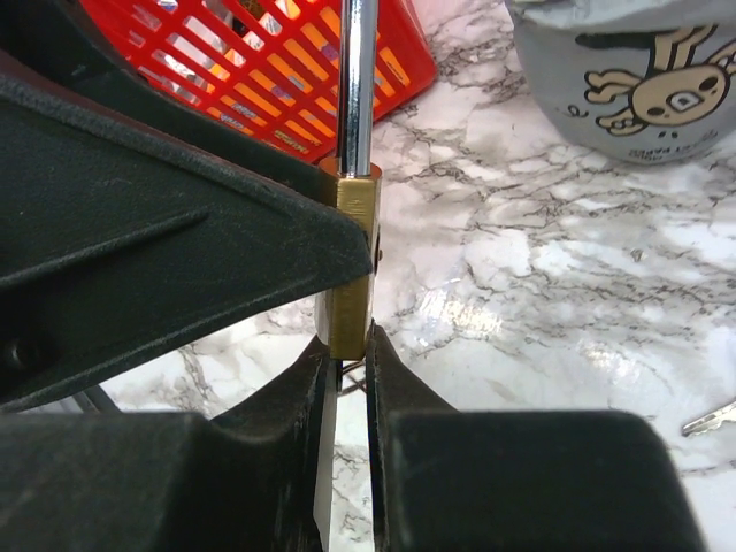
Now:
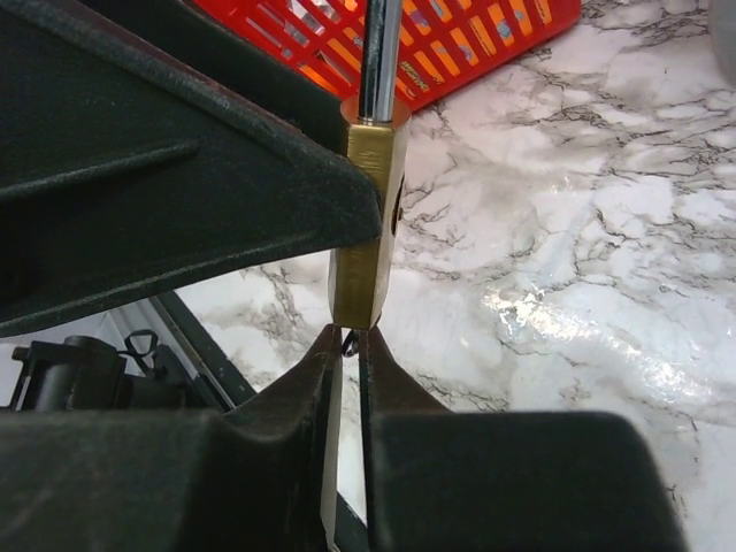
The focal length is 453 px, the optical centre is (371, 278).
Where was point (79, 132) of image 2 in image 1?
moved
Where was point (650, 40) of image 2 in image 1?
[498, 97]
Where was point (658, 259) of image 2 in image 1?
[522, 311]
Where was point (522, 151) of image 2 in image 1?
[399, 208]
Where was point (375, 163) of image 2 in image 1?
moved
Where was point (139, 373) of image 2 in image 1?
hidden
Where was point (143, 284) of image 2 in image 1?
moved
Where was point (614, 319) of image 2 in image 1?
[490, 373]
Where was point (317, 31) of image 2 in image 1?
hidden
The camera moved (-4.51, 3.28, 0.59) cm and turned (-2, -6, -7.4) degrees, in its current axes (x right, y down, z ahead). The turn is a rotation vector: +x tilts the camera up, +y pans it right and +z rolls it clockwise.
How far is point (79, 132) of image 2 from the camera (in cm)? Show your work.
Same point in image 1: it moved, so can't triangulate
Depth ≈ 7.7 cm
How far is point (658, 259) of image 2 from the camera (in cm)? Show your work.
Same point in image 1: (522, 311)
Lens distortion: small
With the camera's turn undone = (522, 311) rotated by (2, 6, 7.4) degrees = (571, 319)
Disparity in x = 571 - 658 = -87 px
Pixels from centre = 571 - 371 = 200 px
Depth = (focal length · move right - pixels from centre · move ahead) / disparity = (453 · (-4.51) - 200 · 0.59) / (-87) = (-2043.03 - 118) / (-87) = -2161.03 / (-87) = 24.8 cm
